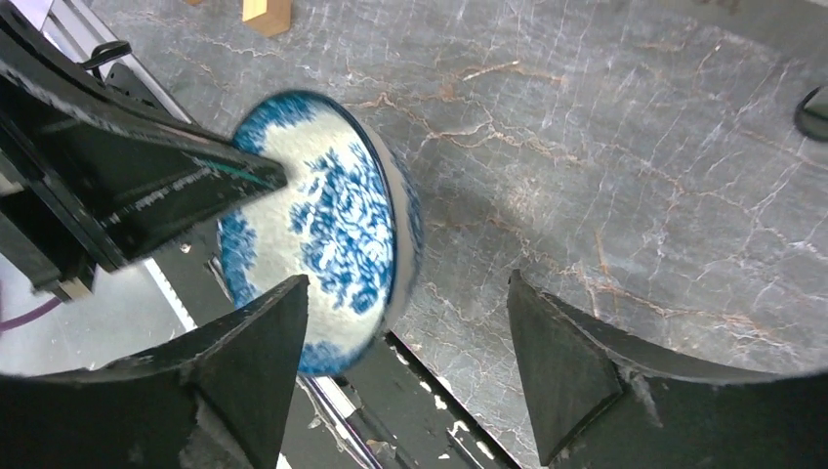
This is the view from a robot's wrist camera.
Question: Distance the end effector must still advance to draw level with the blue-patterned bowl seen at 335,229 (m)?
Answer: I'd say 0.048 metres.

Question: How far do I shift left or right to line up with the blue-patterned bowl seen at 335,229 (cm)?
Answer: Approximately 3.5 centimetres left.

